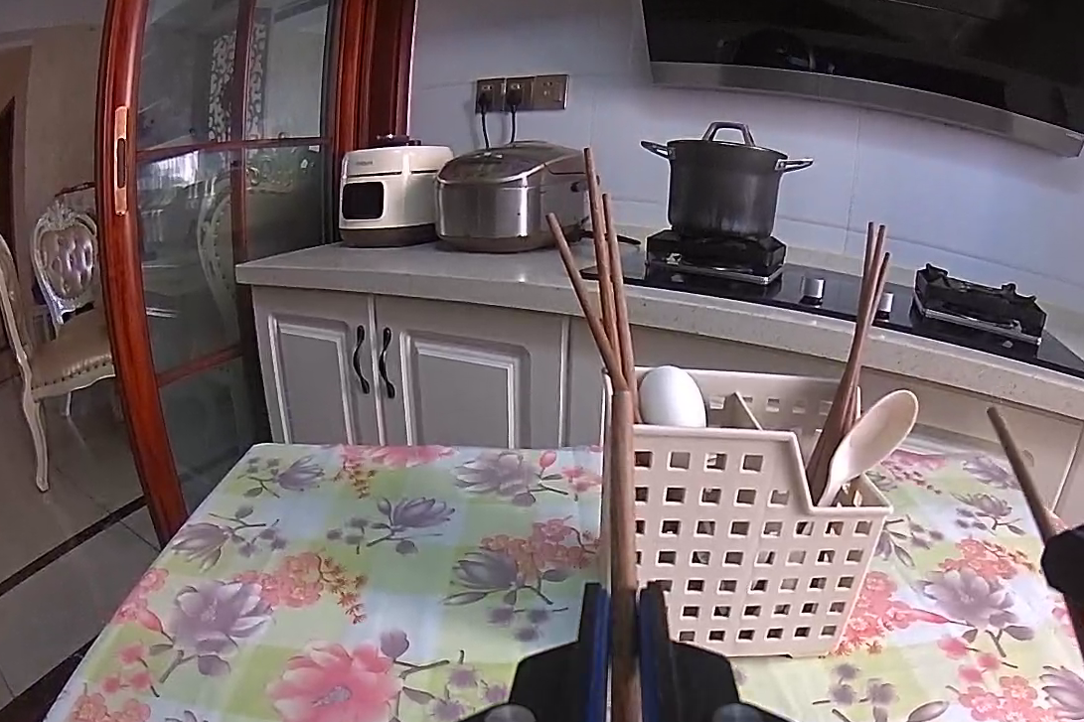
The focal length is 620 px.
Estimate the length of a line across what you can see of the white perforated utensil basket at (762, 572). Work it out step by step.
Real size ≈ 16.1 cm
Edges: (762, 374), (762, 654)
Apparent size = 654 - 374 = 280 px
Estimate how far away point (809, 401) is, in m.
0.35
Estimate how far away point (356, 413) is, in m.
1.11
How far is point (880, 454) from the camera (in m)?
0.32
